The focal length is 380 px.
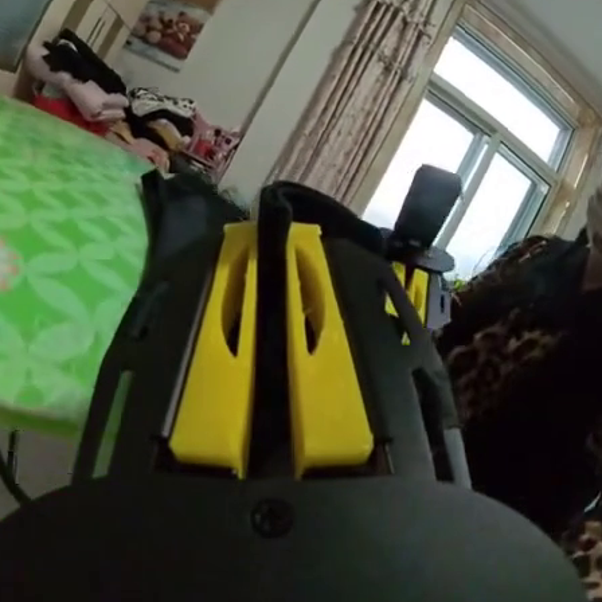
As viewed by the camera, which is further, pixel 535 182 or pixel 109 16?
pixel 535 182

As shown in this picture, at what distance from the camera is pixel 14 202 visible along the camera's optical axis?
0.323m

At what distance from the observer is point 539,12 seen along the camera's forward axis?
6.192 feet

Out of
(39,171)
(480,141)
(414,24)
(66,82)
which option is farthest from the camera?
(480,141)

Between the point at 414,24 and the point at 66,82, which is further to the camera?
the point at 414,24

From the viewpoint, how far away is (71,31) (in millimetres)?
1095

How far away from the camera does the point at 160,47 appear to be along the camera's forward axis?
197.3 cm

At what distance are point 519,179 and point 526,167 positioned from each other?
124 mm

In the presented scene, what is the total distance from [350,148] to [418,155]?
77.6 cm

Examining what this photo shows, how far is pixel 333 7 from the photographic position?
1.957 m

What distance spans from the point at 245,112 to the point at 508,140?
6.909 ft

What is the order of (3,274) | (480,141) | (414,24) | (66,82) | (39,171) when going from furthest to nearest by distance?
(480,141) → (414,24) → (66,82) → (39,171) → (3,274)

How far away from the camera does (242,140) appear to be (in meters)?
2.214

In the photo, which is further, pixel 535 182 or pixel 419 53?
pixel 535 182

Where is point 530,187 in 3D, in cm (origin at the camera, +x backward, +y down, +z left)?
(-292.6, -90.1, -205.2)

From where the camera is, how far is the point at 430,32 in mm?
1982

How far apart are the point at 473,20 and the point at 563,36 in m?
0.719

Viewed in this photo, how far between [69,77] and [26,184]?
1103 millimetres

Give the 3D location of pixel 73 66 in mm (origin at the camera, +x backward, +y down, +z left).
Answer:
(-1069, -864, 857)

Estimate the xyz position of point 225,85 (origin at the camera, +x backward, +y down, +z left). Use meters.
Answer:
(-2.132, -1.377, 0.471)

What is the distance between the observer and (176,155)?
1950 millimetres

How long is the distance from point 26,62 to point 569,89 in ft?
12.394

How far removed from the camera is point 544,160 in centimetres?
282.4
